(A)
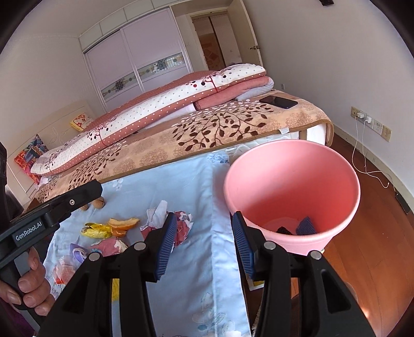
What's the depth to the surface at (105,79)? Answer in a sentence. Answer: The distance between the lens and the surface at (105,79) is 2.06 meters.
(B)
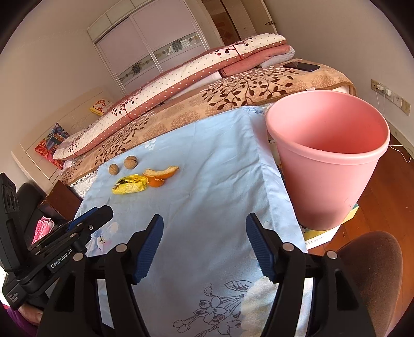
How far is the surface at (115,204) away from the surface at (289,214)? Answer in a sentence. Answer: The vector from the surface at (115,204) to the surface at (289,214) has a length of 0.33 meters.
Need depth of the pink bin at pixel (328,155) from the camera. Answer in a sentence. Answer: The image puts the pink bin at pixel (328,155) at a depth of 0.13 meters.
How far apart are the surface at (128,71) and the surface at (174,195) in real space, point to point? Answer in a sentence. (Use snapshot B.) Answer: Measured in 3D, the distance from the surface at (128,71) to the surface at (174,195) is 3.04 meters.
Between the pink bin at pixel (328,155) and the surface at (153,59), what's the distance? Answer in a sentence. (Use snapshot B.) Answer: Between the pink bin at pixel (328,155) and the surface at (153,59), the distance is 2.91 meters.
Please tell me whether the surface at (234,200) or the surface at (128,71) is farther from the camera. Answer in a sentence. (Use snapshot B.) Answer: When the surface at (234,200) and the surface at (128,71) are compared by camera distance, the farther is the surface at (128,71).
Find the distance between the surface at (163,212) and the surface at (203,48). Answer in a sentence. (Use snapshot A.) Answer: As the crow flies, the surface at (163,212) to the surface at (203,48) is 3.67 meters.
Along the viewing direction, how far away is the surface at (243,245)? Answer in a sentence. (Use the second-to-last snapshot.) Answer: From the lens, the surface at (243,245) is about 0.09 meters away.
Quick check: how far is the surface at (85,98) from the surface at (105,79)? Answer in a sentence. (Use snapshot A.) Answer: The segment joining the surface at (85,98) and the surface at (105,79) has a length of 0.57 meters.
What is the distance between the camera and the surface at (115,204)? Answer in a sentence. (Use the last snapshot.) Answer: By my estimate, the surface at (115,204) is 0.31 meters from the camera.
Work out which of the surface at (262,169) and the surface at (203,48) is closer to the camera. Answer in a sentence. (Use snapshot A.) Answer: Comparing the surface at (262,169) and the surface at (203,48), the smaller distance from the camera belongs to the surface at (262,169).
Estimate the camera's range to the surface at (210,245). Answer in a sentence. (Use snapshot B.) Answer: Looking through the camera, the surface at (210,245) is about 0.17 meters away.
